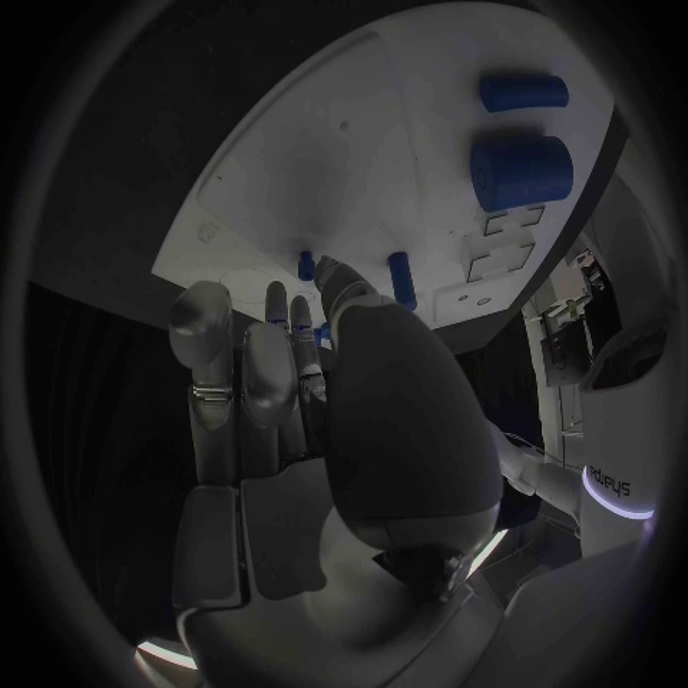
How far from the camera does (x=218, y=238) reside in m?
0.13

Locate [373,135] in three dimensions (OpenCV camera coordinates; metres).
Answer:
(0.016, -0.078, 0.070)

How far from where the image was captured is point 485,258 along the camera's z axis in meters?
0.14

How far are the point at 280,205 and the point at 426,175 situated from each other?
94 millimetres

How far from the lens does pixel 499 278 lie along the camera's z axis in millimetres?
195

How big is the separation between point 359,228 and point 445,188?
0.07 meters

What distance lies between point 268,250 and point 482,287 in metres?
0.25

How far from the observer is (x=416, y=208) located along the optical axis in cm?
10.9

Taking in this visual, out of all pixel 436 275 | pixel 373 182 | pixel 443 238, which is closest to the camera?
pixel 373 182

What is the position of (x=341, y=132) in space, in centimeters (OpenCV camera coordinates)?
(0.1, -7.7, 6.8)

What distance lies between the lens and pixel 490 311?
0.31 m

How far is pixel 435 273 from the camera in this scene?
0.656ft

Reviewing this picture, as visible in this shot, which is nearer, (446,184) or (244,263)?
(446,184)

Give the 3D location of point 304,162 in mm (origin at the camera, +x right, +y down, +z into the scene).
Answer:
(-17, -73, 80)

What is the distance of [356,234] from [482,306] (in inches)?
10.95

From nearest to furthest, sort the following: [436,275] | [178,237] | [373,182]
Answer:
[373,182] < [178,237] < [436,275]

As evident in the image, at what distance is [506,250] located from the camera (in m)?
0.14

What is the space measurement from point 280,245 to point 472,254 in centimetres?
16.4

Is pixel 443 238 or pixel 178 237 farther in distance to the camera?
pixel 443 238

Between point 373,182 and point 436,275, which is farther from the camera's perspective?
point 436,275

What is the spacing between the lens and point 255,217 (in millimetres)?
104

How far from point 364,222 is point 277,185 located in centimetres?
5.9

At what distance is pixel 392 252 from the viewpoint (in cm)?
14.7
